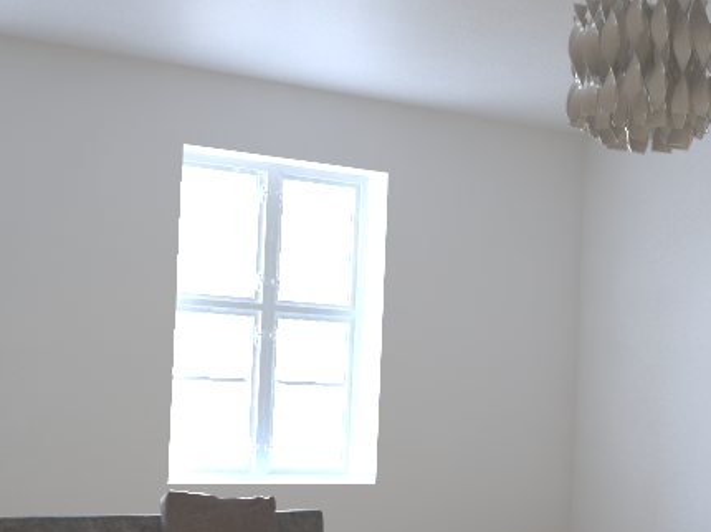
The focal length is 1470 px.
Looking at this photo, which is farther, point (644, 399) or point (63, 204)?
point (644, 399)

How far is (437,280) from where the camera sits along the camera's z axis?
8245 mm

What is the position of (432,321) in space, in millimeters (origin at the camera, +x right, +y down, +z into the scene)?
(432, 312, 8210)

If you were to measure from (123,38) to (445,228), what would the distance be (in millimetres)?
2190

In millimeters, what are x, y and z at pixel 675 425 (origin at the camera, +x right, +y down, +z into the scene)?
(1755, 874, 7909)

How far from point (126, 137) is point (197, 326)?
107 centimetres

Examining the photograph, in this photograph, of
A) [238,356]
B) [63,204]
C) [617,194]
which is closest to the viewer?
[63,204]

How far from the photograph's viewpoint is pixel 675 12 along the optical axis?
3.15m

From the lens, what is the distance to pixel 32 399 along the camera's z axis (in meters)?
7.07

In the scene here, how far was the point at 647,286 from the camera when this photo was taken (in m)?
8.22

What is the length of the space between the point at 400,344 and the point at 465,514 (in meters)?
1.06

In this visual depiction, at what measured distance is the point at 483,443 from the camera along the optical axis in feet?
27.3

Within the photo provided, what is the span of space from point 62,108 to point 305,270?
163 centimetres

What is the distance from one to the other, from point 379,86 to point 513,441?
2.22m

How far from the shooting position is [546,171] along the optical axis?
8666mm

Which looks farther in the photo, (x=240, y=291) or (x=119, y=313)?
(x=240, y=291)

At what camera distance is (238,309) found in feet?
25.8

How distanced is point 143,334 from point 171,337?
0.15 meters

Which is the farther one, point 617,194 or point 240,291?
point 617,194

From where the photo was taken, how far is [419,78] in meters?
7.51

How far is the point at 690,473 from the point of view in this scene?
306 inches

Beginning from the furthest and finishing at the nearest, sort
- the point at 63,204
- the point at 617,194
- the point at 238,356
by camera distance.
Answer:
the point at 617,194, the point at 238,356, the point at 63,204

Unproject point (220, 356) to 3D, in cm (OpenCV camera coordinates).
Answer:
(-71, 48, 784)
